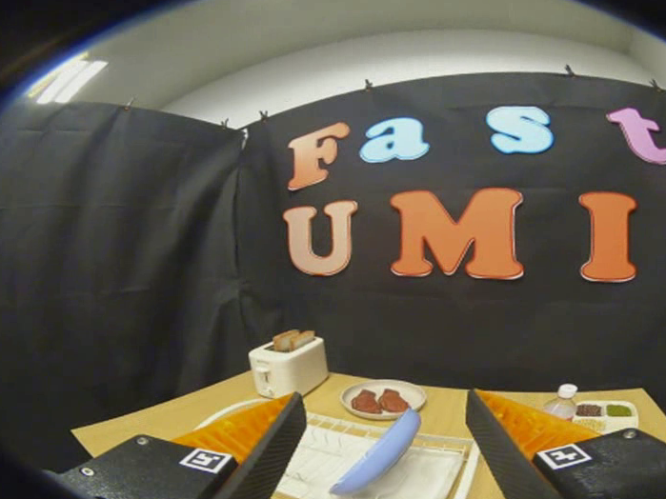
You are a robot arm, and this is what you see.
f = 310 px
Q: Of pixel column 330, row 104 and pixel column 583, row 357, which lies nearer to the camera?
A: pixel column 583, row 357
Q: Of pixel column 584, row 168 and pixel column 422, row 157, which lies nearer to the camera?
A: pixel column 584, row 168
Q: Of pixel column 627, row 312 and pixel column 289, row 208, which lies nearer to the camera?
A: pixel column 627, row 312
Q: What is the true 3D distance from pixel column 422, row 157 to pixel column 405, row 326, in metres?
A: ~0.621 m
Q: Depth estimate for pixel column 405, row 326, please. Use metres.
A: ~0.785 m
